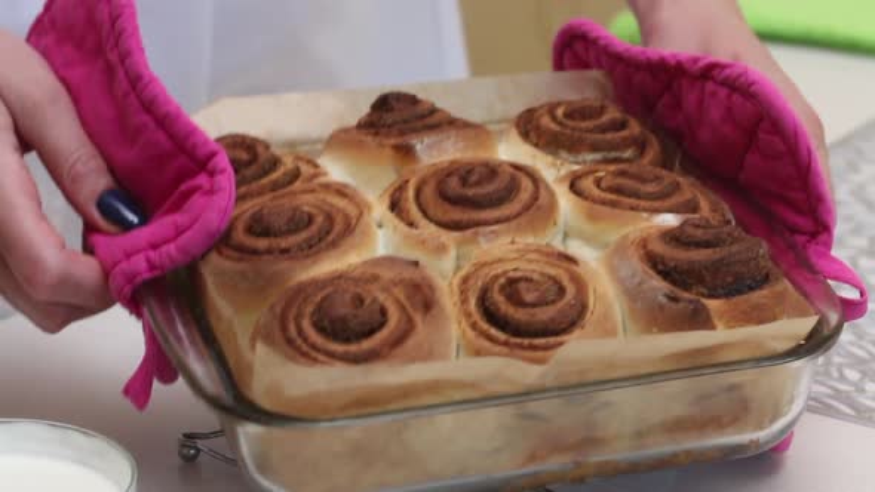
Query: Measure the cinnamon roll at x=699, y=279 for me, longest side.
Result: Probably 80 millimetres.
